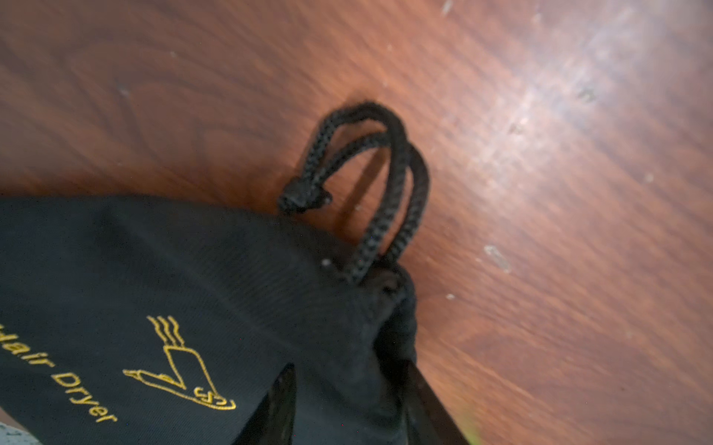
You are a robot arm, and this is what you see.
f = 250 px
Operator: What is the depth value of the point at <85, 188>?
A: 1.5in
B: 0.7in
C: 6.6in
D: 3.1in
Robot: D
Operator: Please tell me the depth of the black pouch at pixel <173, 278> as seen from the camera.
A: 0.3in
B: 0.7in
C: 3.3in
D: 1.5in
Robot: C
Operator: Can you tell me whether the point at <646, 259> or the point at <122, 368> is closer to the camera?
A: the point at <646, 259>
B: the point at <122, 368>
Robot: A
